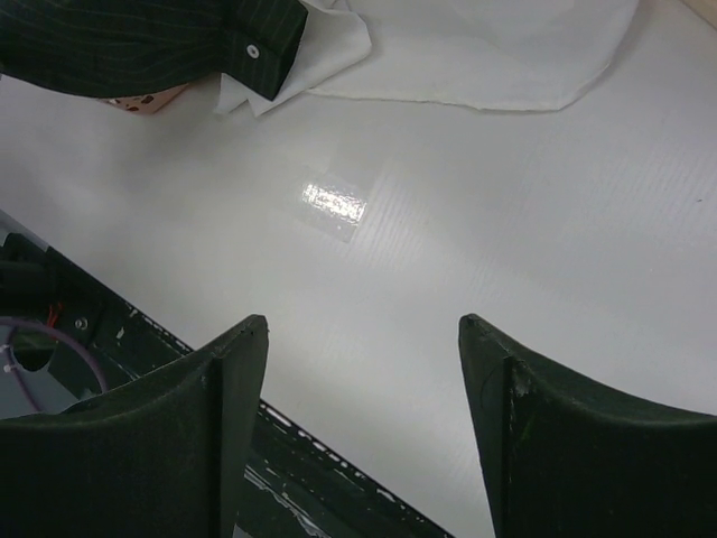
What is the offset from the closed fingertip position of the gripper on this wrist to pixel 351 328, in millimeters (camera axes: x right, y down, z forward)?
(-12, 31, 233)

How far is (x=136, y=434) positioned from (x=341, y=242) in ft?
1.087

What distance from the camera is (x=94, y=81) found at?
0.345m

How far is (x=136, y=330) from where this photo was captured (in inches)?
18.72

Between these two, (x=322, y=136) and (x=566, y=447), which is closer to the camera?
(x=566, y=447)

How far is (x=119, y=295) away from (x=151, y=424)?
0.487 metres

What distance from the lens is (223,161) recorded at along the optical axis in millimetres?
447

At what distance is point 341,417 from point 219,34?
348mm

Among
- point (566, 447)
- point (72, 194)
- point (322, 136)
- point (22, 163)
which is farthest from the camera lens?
point (22, 163)

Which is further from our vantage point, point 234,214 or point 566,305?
point 234,214

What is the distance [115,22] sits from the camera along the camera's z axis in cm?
31.9

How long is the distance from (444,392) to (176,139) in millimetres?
380

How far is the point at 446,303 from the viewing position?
0.353 meters

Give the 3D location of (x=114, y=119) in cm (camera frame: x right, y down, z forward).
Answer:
(-29.6, -18.3, 51.3)

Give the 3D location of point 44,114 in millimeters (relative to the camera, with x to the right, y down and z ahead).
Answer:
(-417, -207, 563)

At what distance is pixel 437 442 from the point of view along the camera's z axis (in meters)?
0.348

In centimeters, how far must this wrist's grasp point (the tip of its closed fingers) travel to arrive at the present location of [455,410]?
22.7

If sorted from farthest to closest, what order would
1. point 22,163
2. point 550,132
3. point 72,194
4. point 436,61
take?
point 22,163 → point 72,194 → point 436,61 → point 550,132

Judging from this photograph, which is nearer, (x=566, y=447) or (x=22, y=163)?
(x=566, y=447)

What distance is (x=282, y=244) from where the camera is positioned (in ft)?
1.359

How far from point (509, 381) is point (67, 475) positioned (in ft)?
0.265

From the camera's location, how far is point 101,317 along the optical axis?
49.2 cm

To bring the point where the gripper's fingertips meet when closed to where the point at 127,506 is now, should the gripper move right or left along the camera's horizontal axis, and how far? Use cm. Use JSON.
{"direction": "left", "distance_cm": 3.5}

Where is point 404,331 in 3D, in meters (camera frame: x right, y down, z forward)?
(0.032, 0.046, 0.364)

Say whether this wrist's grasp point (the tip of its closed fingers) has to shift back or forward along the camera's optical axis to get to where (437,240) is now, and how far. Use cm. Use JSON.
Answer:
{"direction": "forward", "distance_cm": 20.9}

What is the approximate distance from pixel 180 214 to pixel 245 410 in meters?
0.394

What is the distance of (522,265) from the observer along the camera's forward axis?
13.10 inches
